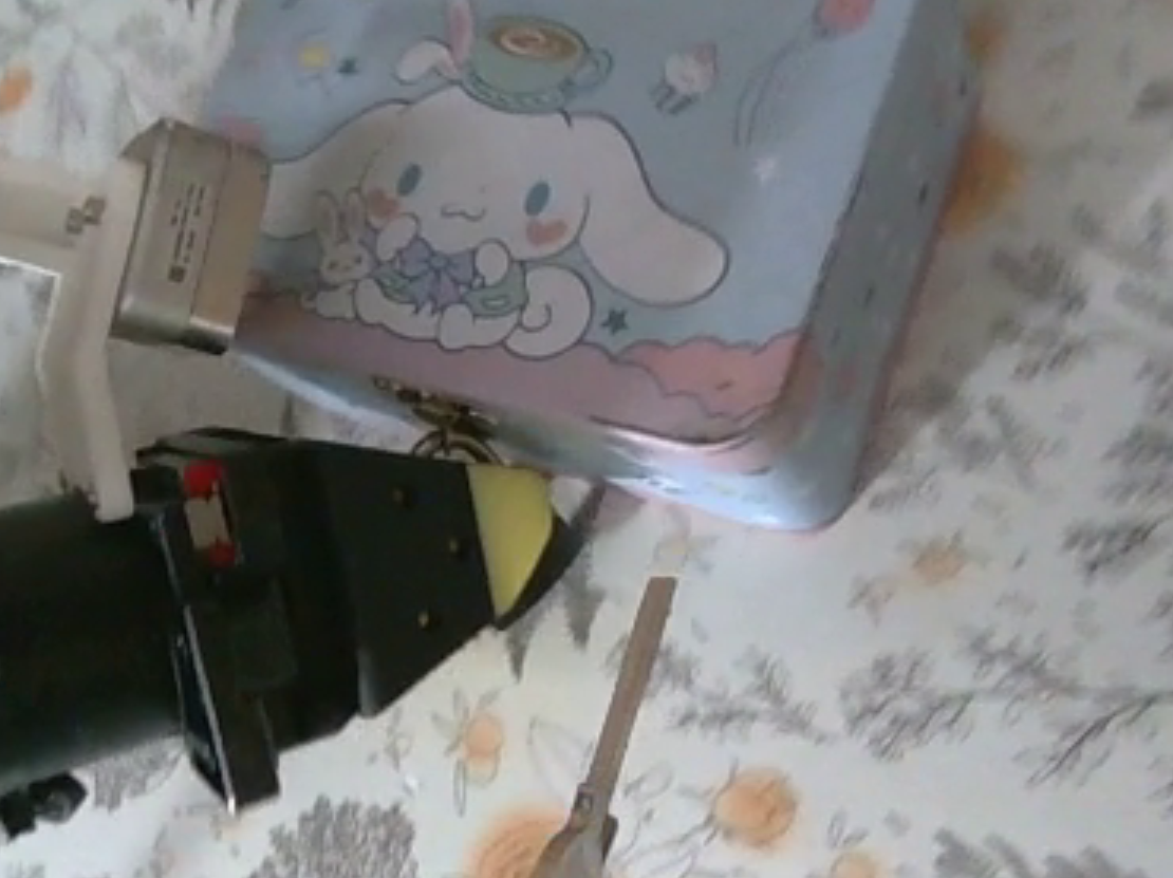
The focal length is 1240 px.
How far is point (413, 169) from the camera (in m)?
0.276
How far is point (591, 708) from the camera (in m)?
0.308
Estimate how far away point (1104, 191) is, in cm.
28.8
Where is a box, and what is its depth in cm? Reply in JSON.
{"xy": [610, 134], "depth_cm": 25.5}
